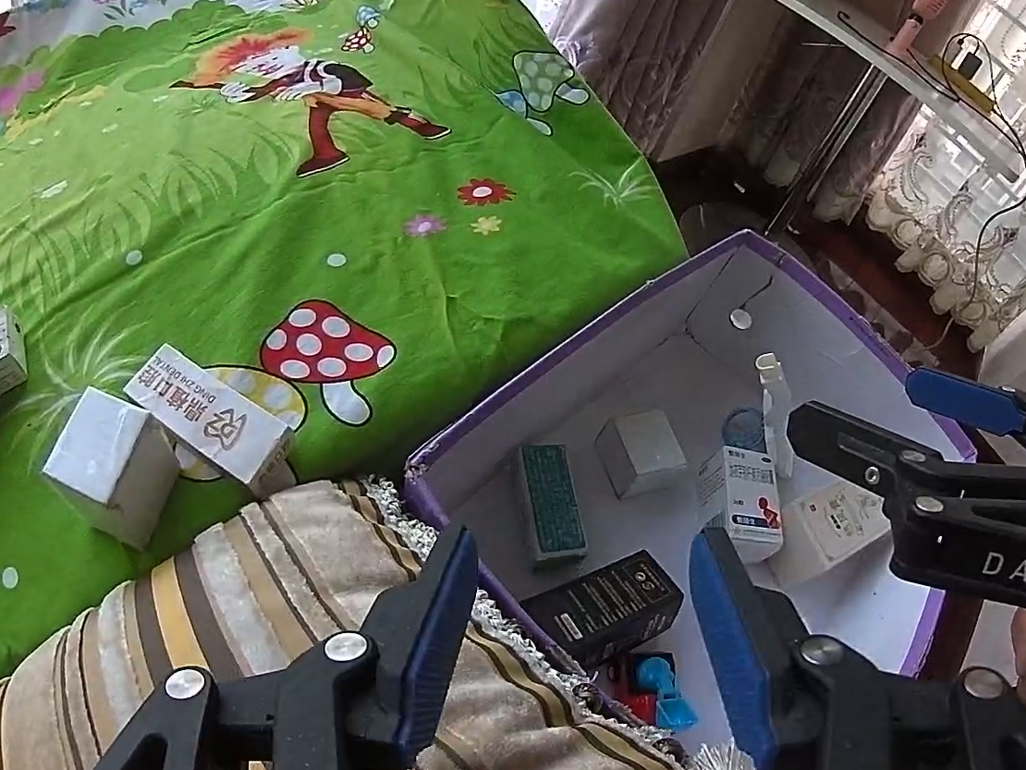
Q1. Is the width of the teal box @ x=554, y=505 smaller than 2.6 inches? Yes or no?
A1. Yes

Q2. In the camera view, which way is the teal box @ x=554, y=505 from the striped cushion @ x=221, y=583: left or right?
A2. Right

Q3. Which way, closer to the camera or farther from it, must the teal box @ x=554, y=505 be carried to arrive at the striped cushion @ x=221, y=583?
A3. Closer

